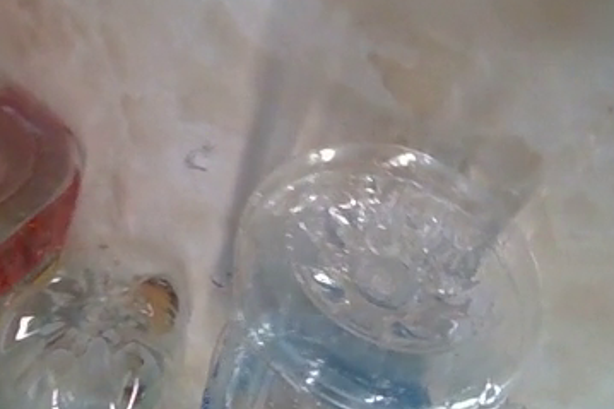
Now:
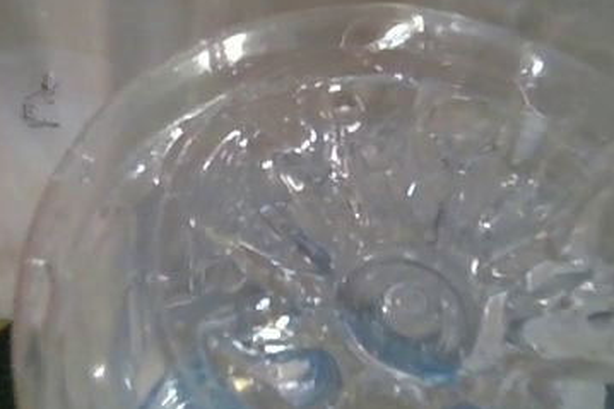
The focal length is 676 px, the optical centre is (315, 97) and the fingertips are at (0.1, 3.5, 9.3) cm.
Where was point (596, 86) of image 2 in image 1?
[492, 201]
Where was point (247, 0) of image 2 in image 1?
[331, 128]
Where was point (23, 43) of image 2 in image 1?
[201, 122]
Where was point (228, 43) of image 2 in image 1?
[324, 152]
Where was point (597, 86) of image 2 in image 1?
[493, 202]
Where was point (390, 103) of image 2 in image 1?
[392, 191]
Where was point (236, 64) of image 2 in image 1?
[327, 162]
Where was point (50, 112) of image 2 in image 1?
[203, 161]
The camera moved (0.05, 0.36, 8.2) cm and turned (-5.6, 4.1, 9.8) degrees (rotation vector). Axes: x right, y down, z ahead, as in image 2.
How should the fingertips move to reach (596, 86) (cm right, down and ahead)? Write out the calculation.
Match in image 1: (492, 201)
Lens distortion: small
Corrected for the turn = (492, 201) rotated by (5.6, -4.1, -9.8) degrees = (449, 107)
Parallax in x = 449 - 596 = -147 px
Pixels from centre = 449 - 315 = 134 px
Depth = (focal length × move right - pixels from centre × move ahead) / parallax = (676 × 0.05 - 134 × 8.2) / (-147) = (33.8 - 1098.8) / (-147) = -1065 / (-147) = 7.2 cm
Right of the camera = (x - centre x) × depth / focal length = (596 - 315) × 7.2 / 676 = 3.0 cm
Down from the camera = (y - centre y) × depth / focal length = (86 - 97) × 7.2 / 676 = -0.1 cm
Offset = (right, down, depth) - fingertips = (3.0, -0.1, 7.2) - (0.1, 3.5, 9.3) = (2.9, -3.6, -2.1) cm
Between the fingers? no
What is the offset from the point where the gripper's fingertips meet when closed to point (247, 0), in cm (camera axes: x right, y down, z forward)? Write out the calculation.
Match in image 1: (331, 128)
Lens distortion: small
Corrected for the turn = (331, 128) rotated by (5.6, -4.1, -9.8) degrees = (282, 63)
Parallax in y = 63 - 0 = 63 px
Pixels from centre = 63 - 97 = -34 px
Depth = (focal length × move down - pixels from centre × move ahead) / parallax = (676 × 0.36 - (-34) × 8.2) / 63 = (243.36 - (-278.8)) / 63 = 522.16 / 63 = 8.3 cm
Right of the camera = (x - centre x) × depth / focal length = (247 - 315) × 8.3 / 676 = -0.8 cm
Down from the camera = (y - centre y) × depth / focal length = (0 - 97) × 8.3 / 676 = -1.2 cm
Offset = (right, down, depth) - fingertips = (-0.8, -1.2, 8.3) - (0.1, 3.5, 9.3) = (-0.9, -4.7, -1.0) cm
Between the fingers? no
